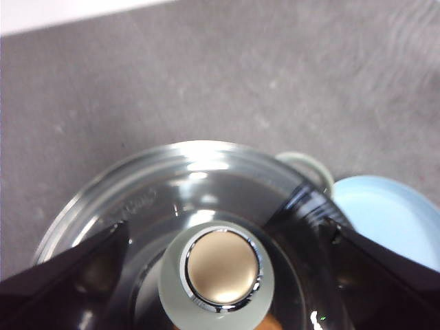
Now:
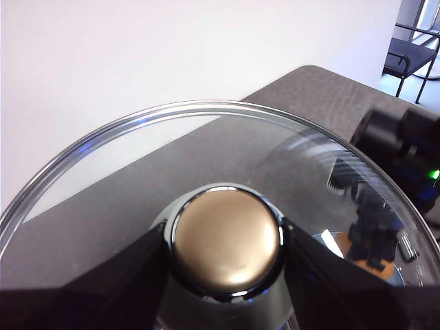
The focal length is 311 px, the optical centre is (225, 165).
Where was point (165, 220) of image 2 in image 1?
on the gripper
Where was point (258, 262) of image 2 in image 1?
moved
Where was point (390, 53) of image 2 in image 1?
out of view
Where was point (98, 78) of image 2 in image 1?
out of view
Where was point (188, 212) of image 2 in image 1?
moved
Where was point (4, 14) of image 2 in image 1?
out of view
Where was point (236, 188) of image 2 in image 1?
moved
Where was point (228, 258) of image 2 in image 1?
moved
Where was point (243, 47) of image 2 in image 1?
out of view
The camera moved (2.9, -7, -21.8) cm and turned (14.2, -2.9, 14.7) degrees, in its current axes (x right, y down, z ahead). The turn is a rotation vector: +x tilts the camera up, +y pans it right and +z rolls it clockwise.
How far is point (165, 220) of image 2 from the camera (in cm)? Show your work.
Match in image 1: it moves with the camera, so can't triangulate
Depth by eye ≈ 12.5 cm
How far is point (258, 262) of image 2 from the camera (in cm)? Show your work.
Match in image 1: it moved, so can't triangulate
Depth by eye ≈ 9.8 cm
